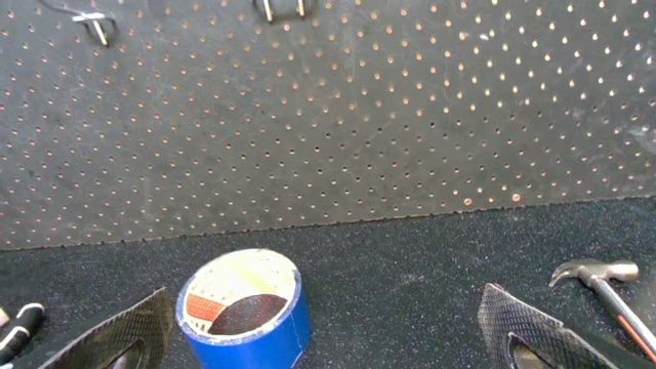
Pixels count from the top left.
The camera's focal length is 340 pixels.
Horizontally in the photo, is the path from the hammer at [586, 270] to the blue tape roll at [268, 347] to the right or to the left?
Answer: left
Considering only the image's vertical axis, to reach the hammer at [586, 270], which way does the blue tape roll at [268, 347] need to move?
Answer: up
